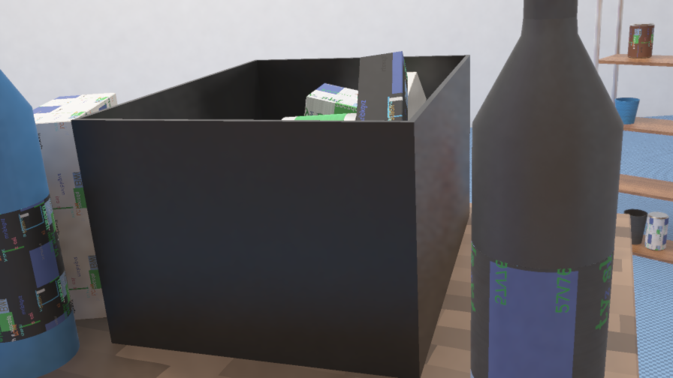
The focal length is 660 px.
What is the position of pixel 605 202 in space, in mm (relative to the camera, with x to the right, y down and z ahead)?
(155, 8, 380)

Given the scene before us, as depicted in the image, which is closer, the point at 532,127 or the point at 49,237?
the point at 532,127

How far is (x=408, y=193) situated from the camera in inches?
19.78

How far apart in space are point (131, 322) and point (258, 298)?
139mm

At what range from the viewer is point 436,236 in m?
0.612

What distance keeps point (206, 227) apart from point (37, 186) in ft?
0.490

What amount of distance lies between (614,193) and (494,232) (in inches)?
2.86

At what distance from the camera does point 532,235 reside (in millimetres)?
382

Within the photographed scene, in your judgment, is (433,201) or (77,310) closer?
(433,201)

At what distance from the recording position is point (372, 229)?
520 millimetres

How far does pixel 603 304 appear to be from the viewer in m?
0.404

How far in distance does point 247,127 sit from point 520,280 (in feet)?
0.805

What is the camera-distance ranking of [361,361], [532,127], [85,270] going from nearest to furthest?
[532,127] → [361,361] → [85,270]

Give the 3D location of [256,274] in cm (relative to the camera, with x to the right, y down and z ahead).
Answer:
(-6.8, 7.3, 56.5)

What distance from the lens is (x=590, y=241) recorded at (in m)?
0.382

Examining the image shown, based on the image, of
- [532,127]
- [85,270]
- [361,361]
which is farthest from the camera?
[85,270]

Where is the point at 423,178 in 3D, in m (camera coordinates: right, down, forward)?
(0.070, -0.008, 0.532)

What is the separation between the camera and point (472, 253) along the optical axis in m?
0.428

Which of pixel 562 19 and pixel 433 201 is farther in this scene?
pixel 433 201

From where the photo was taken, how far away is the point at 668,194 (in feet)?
7.111

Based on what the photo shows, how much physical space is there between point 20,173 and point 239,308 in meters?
0.215

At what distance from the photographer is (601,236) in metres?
0.386

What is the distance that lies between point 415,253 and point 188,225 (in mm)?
198
